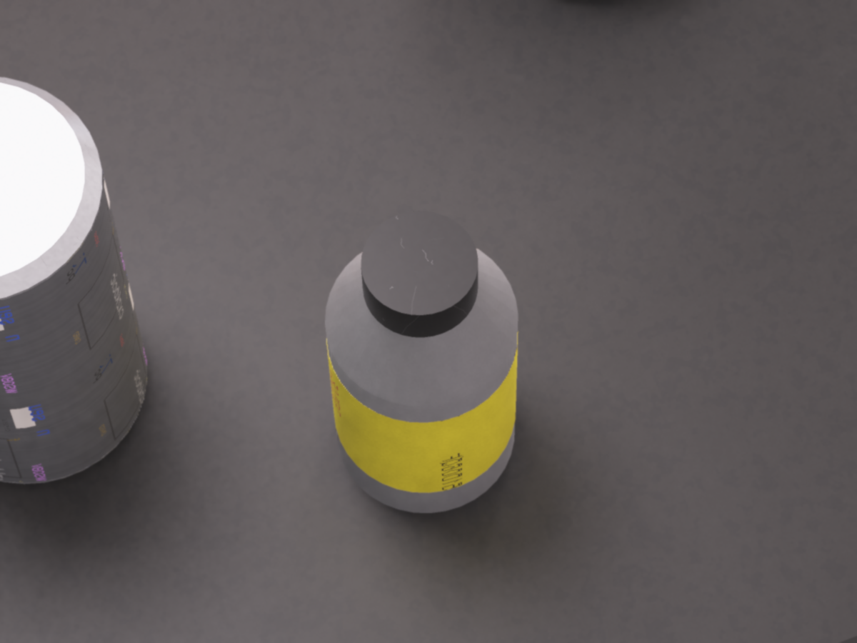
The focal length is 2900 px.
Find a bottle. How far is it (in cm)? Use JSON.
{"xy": [423, 365], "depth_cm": 75.0}
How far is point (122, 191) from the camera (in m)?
0.869
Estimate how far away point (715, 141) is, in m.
0.874
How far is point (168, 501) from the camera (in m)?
0.824
